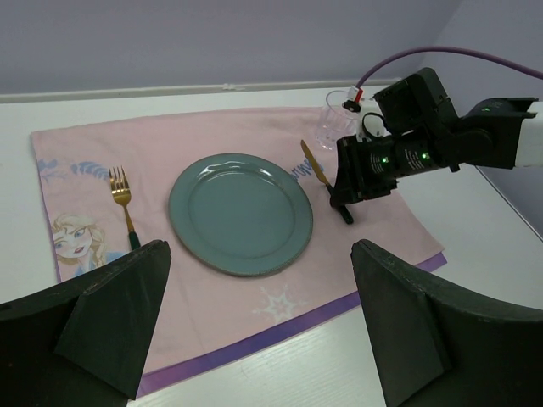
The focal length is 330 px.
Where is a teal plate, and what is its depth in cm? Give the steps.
Location: (242, 215)
Edge pixels: (176, 181), (305, 246)
Span in the image = √((305 - 176)² + (246 - 181)²) = 144 px
Actual span ≈ 21.9 cm
Depth = focal length × actual span / span in the image = 330 × 21.9 / 144 = 50.2 cm
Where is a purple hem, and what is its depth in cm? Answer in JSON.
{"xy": [155, 381], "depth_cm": 36.4}
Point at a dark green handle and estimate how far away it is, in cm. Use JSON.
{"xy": [132, 241], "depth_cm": 44.2}
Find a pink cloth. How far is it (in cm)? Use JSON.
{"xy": [212, 309], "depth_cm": 42.1}
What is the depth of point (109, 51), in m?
0.56
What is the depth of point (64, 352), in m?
0.07
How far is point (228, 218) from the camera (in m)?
0.50
